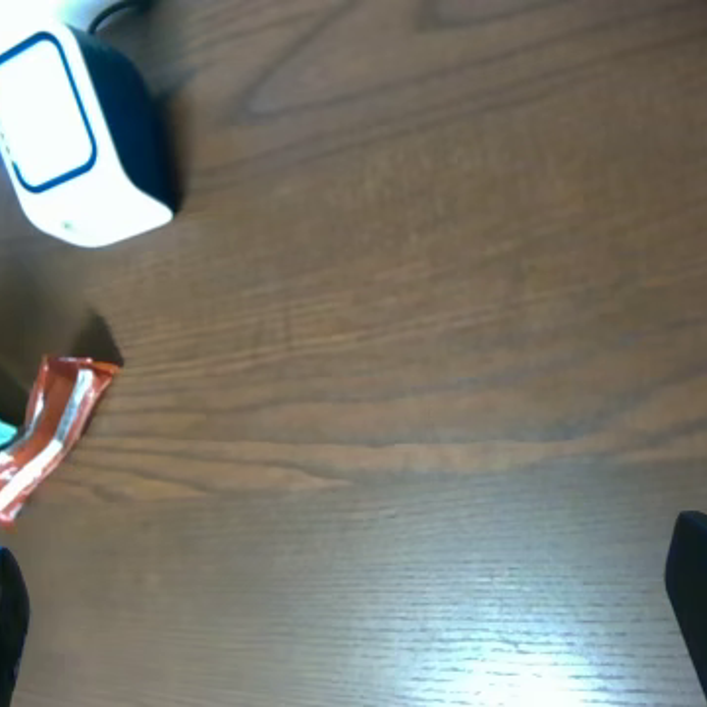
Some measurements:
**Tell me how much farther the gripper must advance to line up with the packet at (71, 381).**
32.0 centimetres from the fingertips.

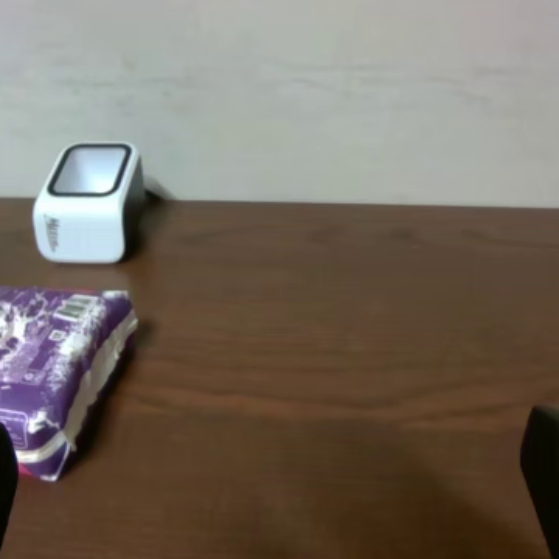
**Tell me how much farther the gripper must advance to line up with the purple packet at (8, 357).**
16.6 centimetres from the fingertips.

